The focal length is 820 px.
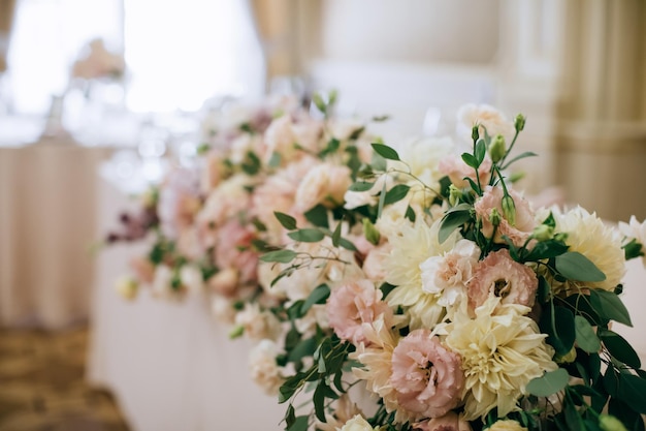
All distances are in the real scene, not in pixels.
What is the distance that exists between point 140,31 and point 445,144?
5.08 meters

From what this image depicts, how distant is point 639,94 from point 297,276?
3.15 m

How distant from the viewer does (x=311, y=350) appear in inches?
41.7

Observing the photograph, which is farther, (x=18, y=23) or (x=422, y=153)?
(x=18, y=23)

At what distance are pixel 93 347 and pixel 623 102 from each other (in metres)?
2.56

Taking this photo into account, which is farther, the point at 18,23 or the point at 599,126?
the point at 18,23

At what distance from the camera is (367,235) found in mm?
976

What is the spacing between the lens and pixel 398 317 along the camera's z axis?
851 mm

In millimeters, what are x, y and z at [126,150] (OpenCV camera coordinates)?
(-1068, -353, 4438)

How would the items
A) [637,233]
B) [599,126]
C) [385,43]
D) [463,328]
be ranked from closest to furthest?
[463,328], [637,233], [599,126], [385,43]

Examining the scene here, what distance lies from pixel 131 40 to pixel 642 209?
3.64 m

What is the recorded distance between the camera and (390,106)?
5043 mm

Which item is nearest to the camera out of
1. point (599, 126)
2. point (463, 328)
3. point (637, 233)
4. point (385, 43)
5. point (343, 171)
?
point (463, 328)

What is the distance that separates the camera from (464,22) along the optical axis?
15.0ft

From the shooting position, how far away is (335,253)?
1.01 meters

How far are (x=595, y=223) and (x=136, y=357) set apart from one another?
2096 mm

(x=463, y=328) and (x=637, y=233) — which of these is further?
(x=637, y=233)

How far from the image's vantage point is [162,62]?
231 inches

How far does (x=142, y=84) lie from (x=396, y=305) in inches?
205

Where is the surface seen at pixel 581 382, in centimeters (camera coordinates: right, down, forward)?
(29, 19, 92)

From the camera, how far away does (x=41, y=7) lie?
17.7 ft

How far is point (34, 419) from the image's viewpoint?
3.13 metres

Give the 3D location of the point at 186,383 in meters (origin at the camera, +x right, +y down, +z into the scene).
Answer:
(-0.34, 0.42, 2.04)
